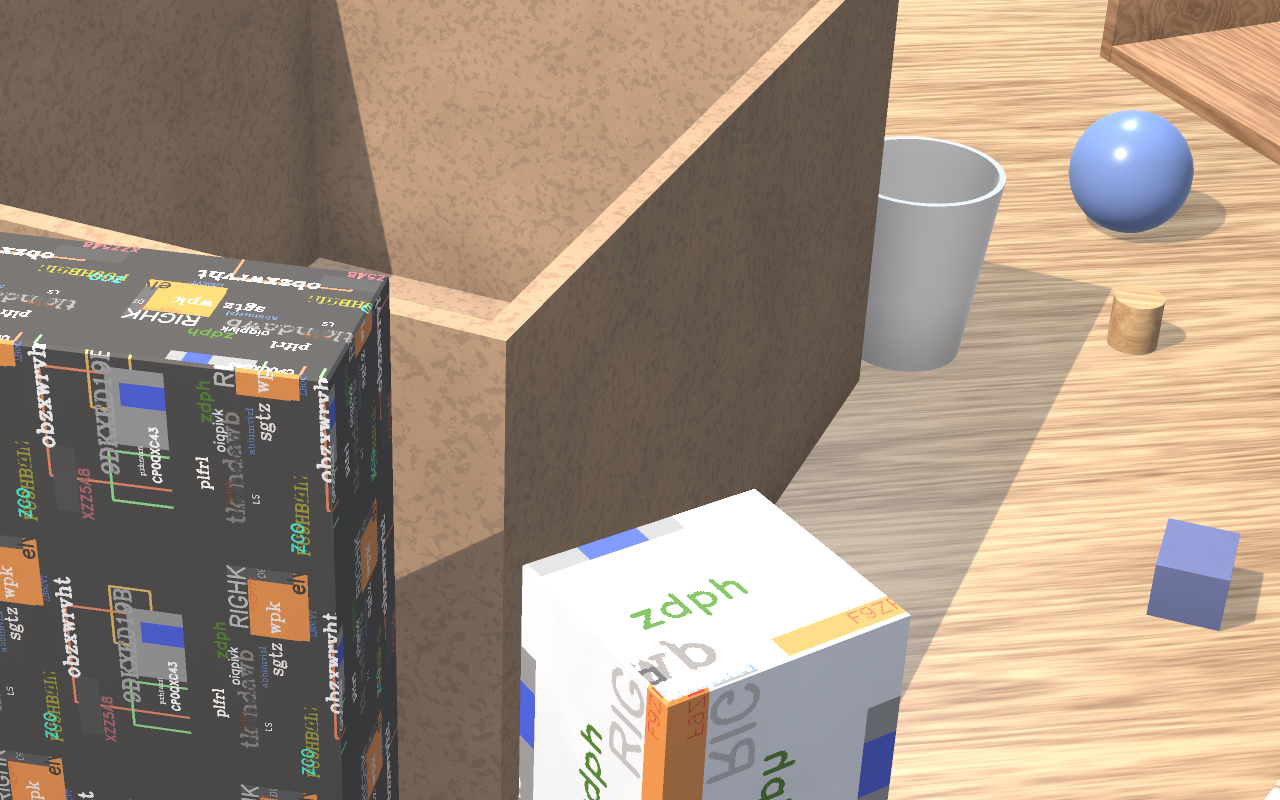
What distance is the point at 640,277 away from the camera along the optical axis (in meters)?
0.738

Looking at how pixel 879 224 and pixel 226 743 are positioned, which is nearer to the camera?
pixel 226 743

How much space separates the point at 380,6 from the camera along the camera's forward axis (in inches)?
42.13

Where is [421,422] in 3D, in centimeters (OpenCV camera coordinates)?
(-6.5, 0.7, 66.6)

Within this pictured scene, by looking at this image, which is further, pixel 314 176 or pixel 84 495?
pixel 314 176

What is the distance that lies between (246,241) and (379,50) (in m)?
0.113

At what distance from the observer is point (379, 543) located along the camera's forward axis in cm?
63.0

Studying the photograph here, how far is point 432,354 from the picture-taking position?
653 mm

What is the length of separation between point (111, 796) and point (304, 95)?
1.752 feet

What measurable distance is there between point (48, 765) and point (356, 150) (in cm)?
53.3

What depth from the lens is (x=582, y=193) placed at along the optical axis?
1.075 meters

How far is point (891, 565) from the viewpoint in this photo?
0.939 m

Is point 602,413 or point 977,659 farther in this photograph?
point 977,659

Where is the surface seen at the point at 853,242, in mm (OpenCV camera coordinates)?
(96, -71, 999)

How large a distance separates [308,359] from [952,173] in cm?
58.8

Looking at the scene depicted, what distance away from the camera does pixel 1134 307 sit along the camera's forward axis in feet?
3.589

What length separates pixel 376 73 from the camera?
108.9 centimetres

